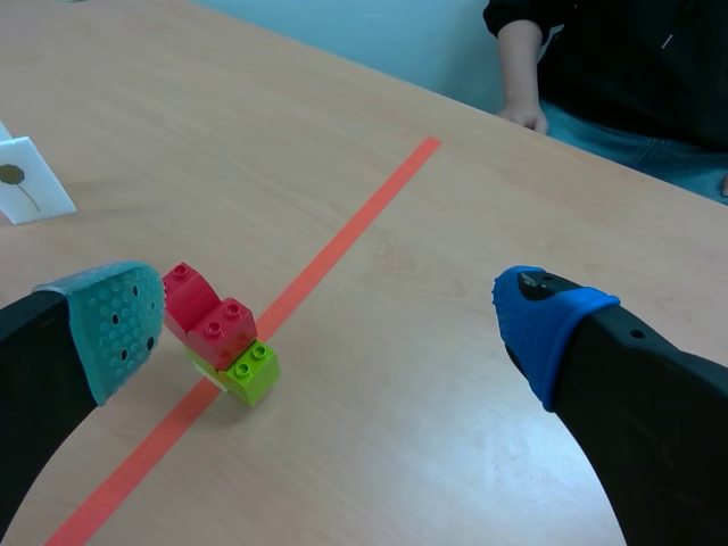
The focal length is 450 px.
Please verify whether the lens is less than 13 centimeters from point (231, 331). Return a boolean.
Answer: false
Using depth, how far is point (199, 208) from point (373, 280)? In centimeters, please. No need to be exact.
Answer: 20
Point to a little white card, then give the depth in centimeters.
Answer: (29, 183), 41 centimeters
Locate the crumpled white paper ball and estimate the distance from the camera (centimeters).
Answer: not visible
